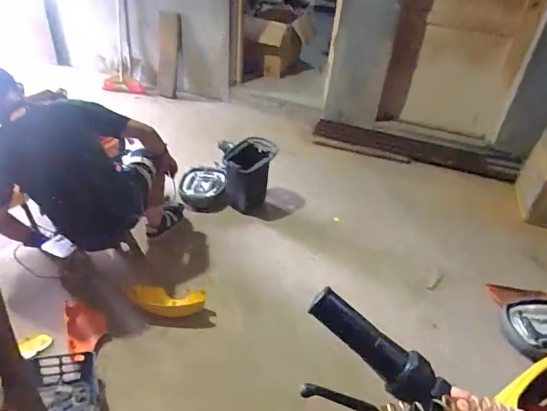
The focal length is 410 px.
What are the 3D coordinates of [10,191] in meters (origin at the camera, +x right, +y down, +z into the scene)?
(-1.127, -0.061, 1.766)

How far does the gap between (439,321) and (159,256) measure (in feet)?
4.777

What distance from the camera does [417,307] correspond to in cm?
197.7

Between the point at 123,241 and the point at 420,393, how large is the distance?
1.720m

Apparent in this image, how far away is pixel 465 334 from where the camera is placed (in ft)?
6.078

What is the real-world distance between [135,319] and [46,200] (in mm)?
637

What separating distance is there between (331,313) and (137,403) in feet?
4.768

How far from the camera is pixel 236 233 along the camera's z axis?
234.4 centimetres

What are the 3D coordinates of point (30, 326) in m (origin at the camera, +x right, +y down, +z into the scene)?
(-1.023, 0.509, 1.731)

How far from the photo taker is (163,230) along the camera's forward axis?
2229 mm

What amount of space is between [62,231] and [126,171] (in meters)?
0.373

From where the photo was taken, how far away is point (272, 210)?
2375mm

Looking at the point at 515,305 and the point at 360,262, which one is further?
the point at 360,262

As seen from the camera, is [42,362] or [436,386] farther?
[42,362]

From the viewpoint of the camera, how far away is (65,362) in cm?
151.4

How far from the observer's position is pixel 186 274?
2229 millimetres

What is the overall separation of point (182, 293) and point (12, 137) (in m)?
0.955

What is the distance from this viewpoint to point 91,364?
1.528 meters

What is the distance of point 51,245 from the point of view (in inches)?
67.79

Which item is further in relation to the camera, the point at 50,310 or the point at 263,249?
the point at 263,249

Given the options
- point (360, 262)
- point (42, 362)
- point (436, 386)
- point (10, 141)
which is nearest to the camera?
point (436, 386)

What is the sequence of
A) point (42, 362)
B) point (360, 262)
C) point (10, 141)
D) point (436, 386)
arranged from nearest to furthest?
point (436, 386), point (42, 362), point (10, 141), point (360, 262)

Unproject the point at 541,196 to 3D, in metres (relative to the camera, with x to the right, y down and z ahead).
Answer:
(1.608, -0.051, 2.430)
